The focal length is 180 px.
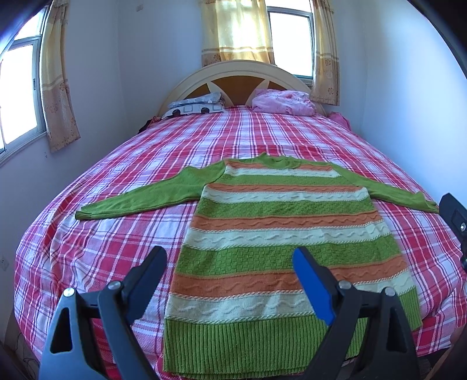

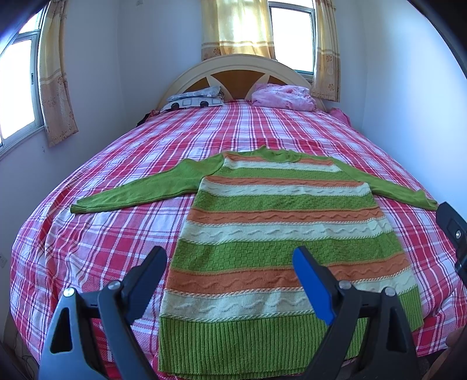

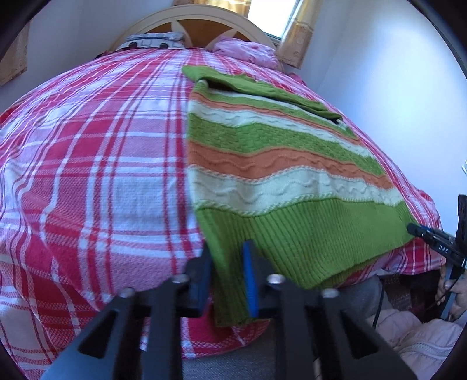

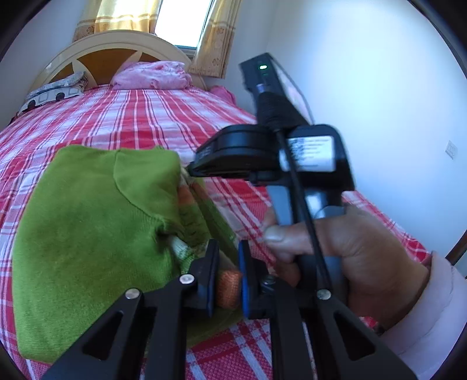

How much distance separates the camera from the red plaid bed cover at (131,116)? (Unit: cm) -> About 44.1 centimeters.
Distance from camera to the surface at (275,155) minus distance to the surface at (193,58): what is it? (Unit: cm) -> Roughly -107.7 centimeters.
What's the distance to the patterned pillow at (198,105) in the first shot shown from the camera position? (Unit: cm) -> The camera is 142.7 centimeters from the patterned pillow at (198,105) in the first shot shown.
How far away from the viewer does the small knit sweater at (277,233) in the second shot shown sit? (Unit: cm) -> That's 26.4 centimeters.
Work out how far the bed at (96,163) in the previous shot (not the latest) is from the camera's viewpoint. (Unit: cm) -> Roughly 12.0 centimeters from the viewpoint.
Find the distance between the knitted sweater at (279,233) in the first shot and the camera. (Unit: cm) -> Somewhere near 28.2 centimeters.
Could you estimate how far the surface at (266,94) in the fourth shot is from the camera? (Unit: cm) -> Estimated at 10.7 centimeters.
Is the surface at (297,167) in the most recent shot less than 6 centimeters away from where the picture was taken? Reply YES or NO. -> NO
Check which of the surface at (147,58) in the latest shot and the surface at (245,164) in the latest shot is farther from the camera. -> It would be the surface at (147,58) in the latest shot.
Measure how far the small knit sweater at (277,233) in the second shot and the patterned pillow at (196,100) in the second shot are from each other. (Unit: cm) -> 149.7 centimeters
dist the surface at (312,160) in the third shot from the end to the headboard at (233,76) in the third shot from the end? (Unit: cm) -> Around 149.5 centimeters, point to point.
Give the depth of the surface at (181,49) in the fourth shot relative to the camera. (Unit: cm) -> Depth: 112.2 centimeters.
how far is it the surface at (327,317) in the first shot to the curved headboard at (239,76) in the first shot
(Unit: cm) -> ~190.5 centimeters
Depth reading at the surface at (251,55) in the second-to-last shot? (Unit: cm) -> 107.3 centimeters from the camera.
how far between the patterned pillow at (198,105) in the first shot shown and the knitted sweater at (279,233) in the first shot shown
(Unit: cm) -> ~149.8 centimeters
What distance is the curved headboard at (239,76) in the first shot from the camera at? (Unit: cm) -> The curved headboard at (239,76) in the first shot sits about 146.8 centimeters away.
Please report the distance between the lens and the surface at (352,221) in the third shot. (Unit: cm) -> 15.4 centimeters, roughly.
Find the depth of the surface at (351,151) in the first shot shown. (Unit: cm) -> Estimated at 61.6 centimeters.
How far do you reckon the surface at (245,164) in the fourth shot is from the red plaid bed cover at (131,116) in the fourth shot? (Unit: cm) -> Straight line: 50.9 centimeters.
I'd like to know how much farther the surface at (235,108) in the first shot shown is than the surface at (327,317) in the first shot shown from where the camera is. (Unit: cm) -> Looks like 149.6 centimeters.
